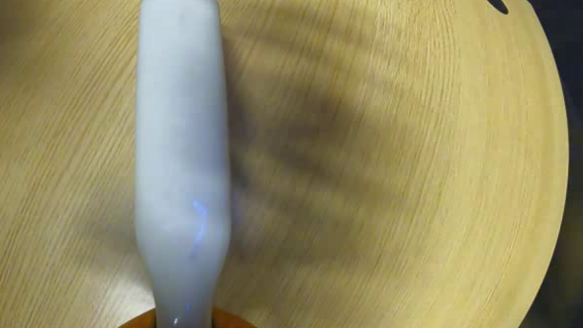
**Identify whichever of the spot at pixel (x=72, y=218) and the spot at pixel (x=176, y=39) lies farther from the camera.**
the spot at pixel (x=72, y=218)

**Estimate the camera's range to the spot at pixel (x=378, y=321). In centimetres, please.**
17.2 cm

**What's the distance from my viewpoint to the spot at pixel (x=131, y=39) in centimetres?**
15.8 cm

